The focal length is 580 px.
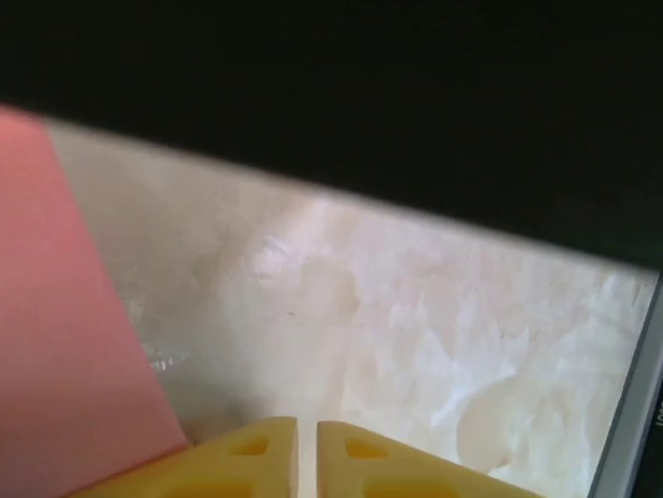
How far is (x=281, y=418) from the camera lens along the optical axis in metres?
0.090

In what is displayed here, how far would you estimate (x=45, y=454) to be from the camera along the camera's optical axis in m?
0.069

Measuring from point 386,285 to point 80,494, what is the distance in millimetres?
76

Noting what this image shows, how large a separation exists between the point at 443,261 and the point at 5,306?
10.3 cm

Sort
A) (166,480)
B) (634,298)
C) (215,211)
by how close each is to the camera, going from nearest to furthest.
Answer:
(166,480) → (215,211) → (634,298)

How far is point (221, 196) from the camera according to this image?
9.5 centimetres

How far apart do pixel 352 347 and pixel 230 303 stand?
33 millimetres

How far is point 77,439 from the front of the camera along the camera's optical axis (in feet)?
0.235

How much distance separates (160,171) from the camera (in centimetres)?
8.6

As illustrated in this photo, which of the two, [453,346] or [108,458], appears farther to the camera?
[453,346]

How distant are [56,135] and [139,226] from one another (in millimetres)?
17

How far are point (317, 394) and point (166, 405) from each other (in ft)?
0.120

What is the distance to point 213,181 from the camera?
94 mm

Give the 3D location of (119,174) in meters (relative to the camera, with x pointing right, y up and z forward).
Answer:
(-0.030, 0.011, 0.081)

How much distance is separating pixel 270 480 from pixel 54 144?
0.167 ft

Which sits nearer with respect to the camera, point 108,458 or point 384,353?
point 108,458

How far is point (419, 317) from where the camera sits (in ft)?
0.449

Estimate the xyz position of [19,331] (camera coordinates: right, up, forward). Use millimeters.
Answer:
(-37, -10, 67)

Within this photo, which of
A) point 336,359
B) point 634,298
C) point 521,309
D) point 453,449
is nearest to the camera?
point 336,359

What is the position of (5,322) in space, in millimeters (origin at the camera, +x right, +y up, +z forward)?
(-38, -9, 66)

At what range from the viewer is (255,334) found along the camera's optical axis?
99mm

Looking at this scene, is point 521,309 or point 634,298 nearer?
point 521,309

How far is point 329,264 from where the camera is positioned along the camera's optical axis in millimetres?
114
